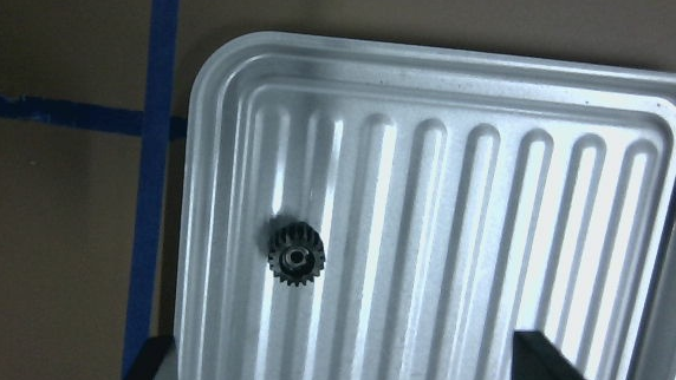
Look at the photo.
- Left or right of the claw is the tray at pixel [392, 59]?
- Pretty sure it's right.
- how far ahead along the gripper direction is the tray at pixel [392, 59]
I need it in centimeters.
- Around 5.1 cm to go.
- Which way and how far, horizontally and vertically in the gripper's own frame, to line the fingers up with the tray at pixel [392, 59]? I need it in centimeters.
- Move 2.2 cm to the right and 8.5 cm up.
